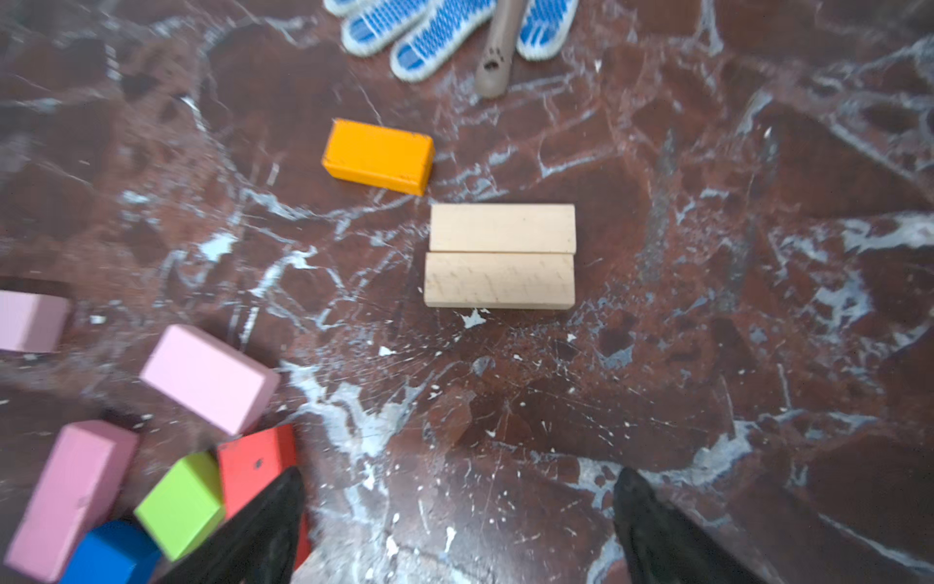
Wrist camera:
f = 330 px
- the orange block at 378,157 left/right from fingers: 4.1cm left.
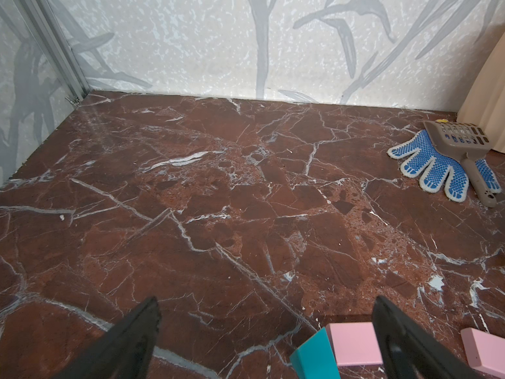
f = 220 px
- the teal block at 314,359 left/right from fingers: 4.0cm right.
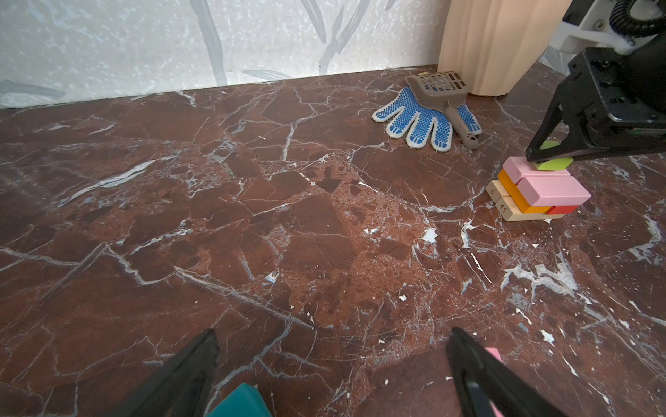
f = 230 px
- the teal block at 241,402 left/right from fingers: 5.3cm left.
